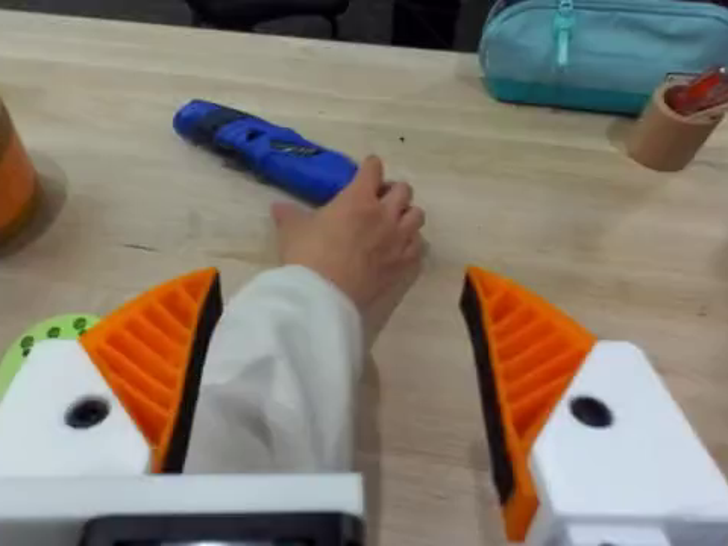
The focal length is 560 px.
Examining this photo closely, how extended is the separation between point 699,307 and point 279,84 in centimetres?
43.7

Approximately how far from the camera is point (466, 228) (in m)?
0.52

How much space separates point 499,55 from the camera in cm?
51.8

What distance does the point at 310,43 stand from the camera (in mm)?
554

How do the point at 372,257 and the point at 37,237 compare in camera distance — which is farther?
the point at 37,237

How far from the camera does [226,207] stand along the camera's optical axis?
526mm

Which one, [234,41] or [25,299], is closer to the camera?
[25,299]

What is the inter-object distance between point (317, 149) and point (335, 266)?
0.458 feet

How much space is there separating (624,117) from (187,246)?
1.416 feet

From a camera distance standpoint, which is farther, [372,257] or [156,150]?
[156,150]

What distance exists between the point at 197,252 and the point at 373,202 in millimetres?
198

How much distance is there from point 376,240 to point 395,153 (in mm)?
160

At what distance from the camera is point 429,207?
0.52 meters

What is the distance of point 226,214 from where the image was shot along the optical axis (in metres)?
0.52

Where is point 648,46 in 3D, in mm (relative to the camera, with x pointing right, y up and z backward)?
(247, 199, -500)

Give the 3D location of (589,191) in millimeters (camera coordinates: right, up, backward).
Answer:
(206, 75, -525)

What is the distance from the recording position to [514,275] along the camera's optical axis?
51.2 centimetres

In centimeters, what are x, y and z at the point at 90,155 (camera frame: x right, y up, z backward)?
(-27.5, 11.8, -53.7)

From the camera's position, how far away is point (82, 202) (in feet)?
1.73

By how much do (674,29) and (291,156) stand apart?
1.140 feet

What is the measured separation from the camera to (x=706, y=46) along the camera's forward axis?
0.49 meters
